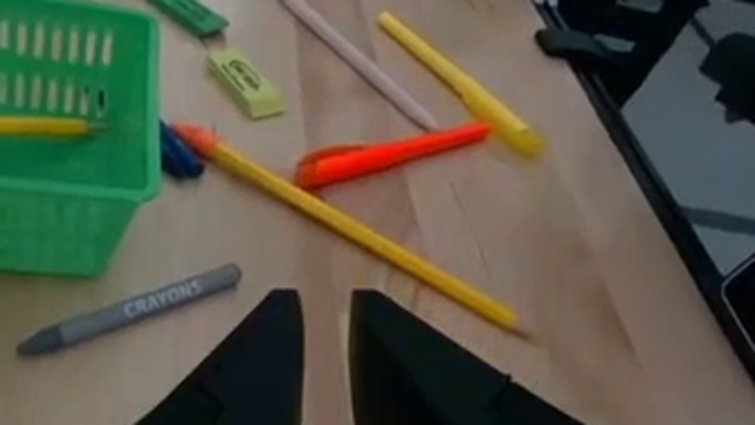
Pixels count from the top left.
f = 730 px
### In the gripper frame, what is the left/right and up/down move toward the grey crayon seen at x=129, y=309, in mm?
left 61 mm, down 69 mm

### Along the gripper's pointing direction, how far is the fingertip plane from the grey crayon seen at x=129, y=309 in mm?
135 mm

